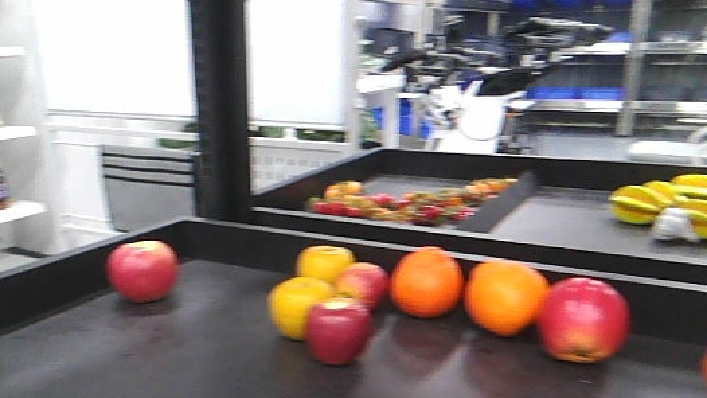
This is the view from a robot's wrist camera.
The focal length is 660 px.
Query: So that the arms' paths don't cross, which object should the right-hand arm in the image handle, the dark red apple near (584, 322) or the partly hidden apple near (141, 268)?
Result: The dark red apple.
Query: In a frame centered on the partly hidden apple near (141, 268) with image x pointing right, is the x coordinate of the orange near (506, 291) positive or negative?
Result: Positive.
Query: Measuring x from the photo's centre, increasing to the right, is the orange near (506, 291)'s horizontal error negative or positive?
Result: Positive.
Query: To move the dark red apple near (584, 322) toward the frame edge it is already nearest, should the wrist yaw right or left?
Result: Left.
